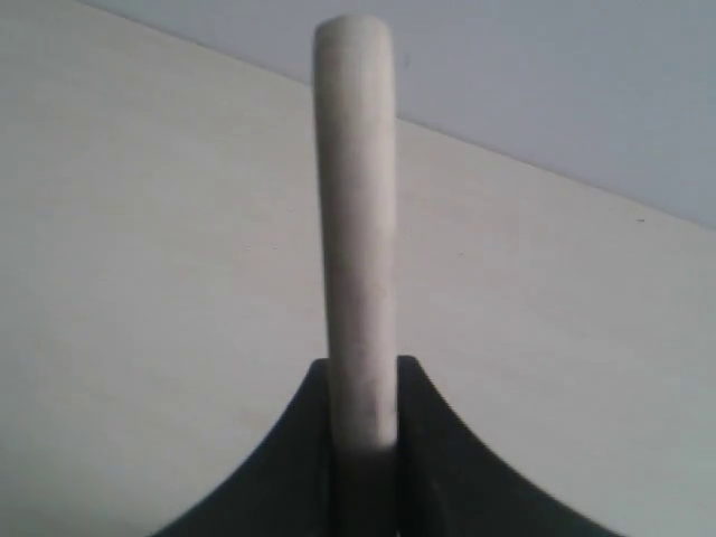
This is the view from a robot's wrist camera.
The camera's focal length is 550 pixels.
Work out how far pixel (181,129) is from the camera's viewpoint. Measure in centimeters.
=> ~35.0 cm
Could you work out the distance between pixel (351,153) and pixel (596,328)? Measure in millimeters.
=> ~292 mm
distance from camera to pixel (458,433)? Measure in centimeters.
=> ~8.6 cm
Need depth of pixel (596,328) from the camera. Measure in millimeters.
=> ~320 mm
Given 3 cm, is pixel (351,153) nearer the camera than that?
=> no
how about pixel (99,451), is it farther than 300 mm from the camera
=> no
